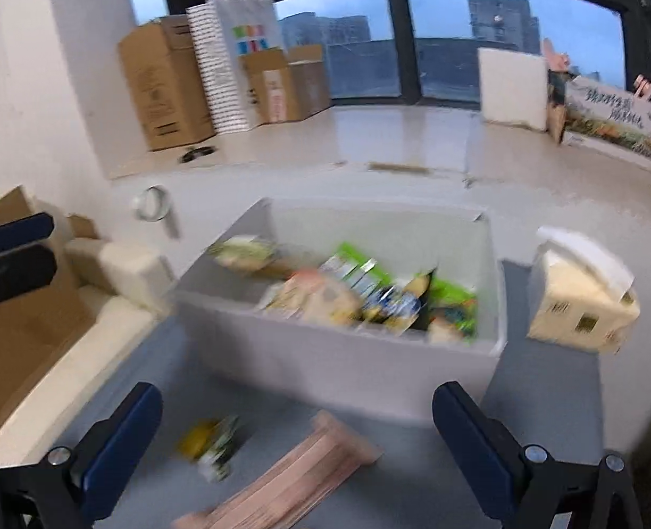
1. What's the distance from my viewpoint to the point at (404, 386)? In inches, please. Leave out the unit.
9.2
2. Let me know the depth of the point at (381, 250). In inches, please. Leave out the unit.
16.0
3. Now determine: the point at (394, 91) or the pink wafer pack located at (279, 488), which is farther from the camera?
point at (394, 91)
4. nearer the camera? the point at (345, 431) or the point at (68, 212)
point at (345, 431)
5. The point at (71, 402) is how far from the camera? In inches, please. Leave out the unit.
22.4
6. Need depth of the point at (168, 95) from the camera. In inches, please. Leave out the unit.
28.3
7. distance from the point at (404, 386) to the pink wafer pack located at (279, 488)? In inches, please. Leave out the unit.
5.0
